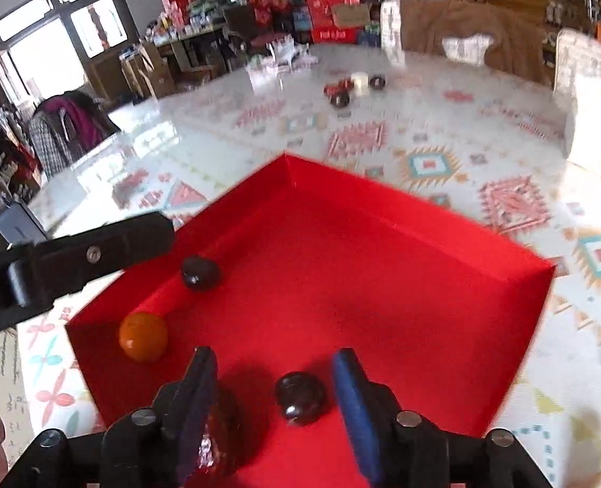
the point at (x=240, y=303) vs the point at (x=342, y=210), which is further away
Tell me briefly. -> The point at (x=342, y=210), I'd say.
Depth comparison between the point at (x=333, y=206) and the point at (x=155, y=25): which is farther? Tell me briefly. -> Looks like the point at (x=155, y=25).
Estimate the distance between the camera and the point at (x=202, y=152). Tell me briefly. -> 15.8 inches or so.
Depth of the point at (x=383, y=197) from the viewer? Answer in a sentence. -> It's about 9.0 inches away.
